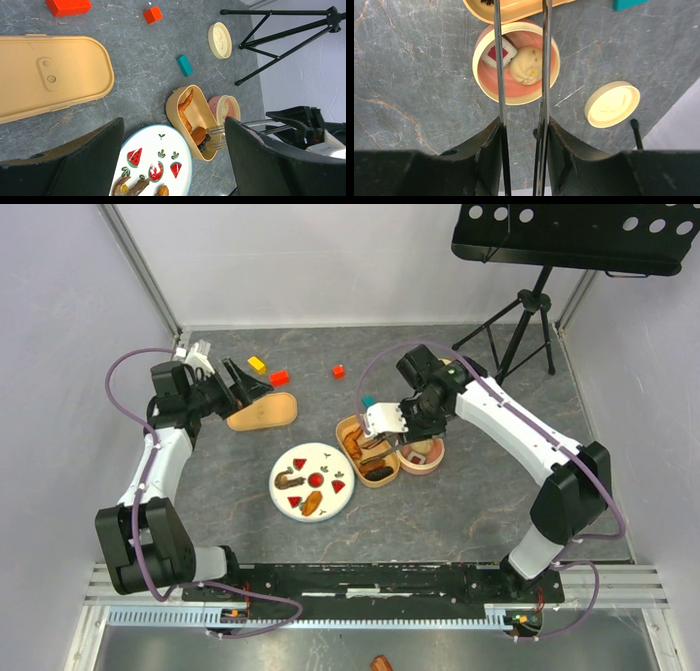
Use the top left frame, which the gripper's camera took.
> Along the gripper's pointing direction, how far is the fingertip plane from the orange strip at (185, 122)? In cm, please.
13.5cm.
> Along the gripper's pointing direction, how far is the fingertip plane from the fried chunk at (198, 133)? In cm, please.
13.2cm.
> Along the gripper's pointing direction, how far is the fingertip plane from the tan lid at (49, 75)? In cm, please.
9.6cm.
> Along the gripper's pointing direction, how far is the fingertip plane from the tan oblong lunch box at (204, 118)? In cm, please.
17.9cm.
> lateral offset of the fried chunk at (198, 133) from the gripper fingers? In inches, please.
Right by 2.4in.
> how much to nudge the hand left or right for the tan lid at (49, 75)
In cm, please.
Left by 17.0cm.
